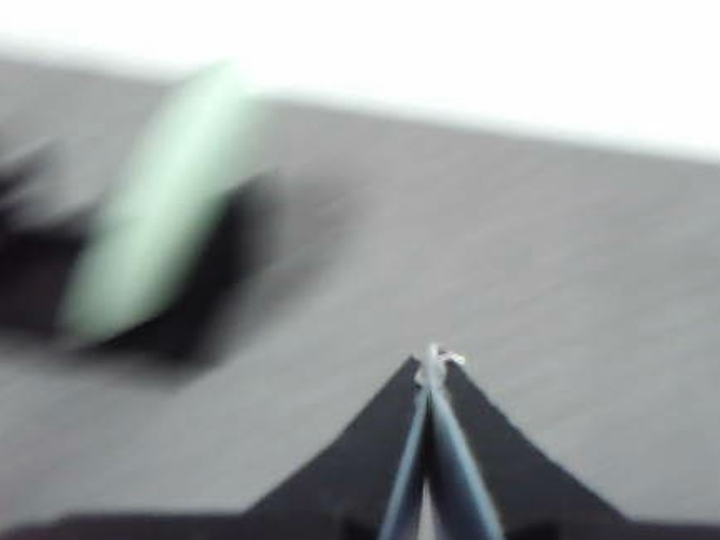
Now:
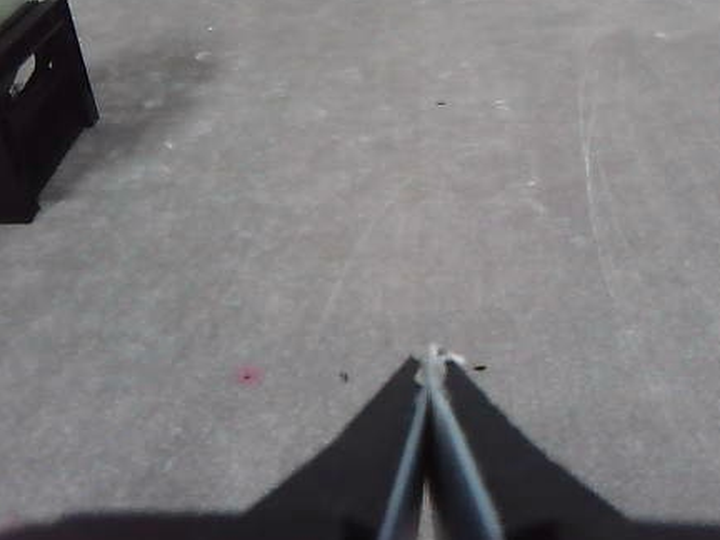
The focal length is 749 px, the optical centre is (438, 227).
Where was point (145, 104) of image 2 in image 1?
[306, 251]
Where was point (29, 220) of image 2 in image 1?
[215, 372]
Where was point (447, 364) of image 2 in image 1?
on the gripper
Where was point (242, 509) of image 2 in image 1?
on the gripper
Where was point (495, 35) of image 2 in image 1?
[604, 219]
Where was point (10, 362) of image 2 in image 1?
hidden
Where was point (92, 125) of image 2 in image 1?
[264, 269]
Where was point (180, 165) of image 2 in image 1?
[330, 331]
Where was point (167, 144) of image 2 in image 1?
[321, 303]
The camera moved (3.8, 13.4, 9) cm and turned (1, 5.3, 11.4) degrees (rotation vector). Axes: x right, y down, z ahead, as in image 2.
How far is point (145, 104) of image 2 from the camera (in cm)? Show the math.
Match in image 1: (306, 251)
Lens distortion: small
Corrected for the turn = (306, 251) rotated by (-1, -5.3, -11.4) degrees = (242, 298)
Disparity in y = 298 - 104 = 194 px
Pixels from centre = 298 - 227 = 71 px
Depth = (focal length × move down - pixels from centre × move ahead) / disparity = (749 × 13.4 - 71 × 9) / 194 = (10036.6 - 639) / 194 = 9397.6 / 194 = 48.4 cm
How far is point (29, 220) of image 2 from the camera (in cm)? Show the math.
Match in image 1: (215, 372)
Lens distortion: small
Corrected for the turn = (215, 372) rotated by (-1, -5.3, -11.4) degrees = (173, 440)
Disparity in y = 440 - 220 = 220 px
Pixels from centre = 440 - 227 = 213 px
Depth = (focal length × move down - pixels from centre × move ahead) / disparity = (749 × 13.4 - 213 × 9) / 220 = (10036.6 - 1917) / 220 = 8119.6 / 220 = 36.9 cm
